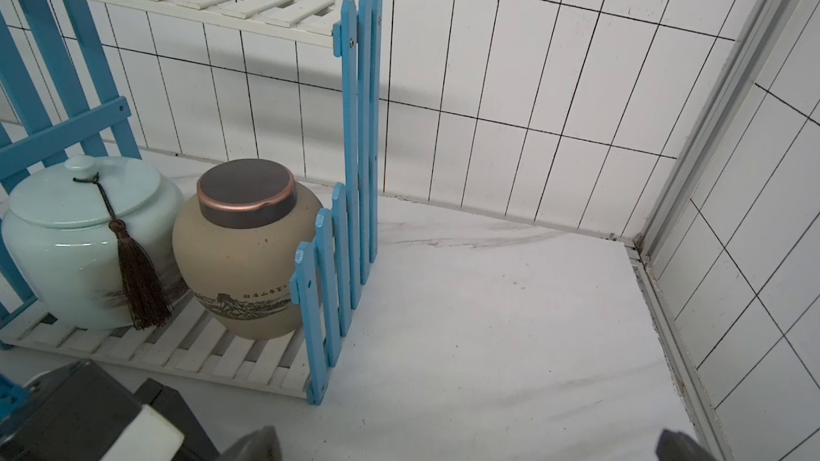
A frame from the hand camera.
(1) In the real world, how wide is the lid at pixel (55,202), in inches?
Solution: 2.3 inches.
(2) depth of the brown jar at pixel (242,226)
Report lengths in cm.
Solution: 30.4 centimetres.
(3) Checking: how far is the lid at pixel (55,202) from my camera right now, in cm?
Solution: 30.6 centimetres.
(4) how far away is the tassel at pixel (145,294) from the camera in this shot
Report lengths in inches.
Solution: 13.0 inches.
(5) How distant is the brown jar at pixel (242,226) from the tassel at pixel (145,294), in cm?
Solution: 11.5 centimetres.
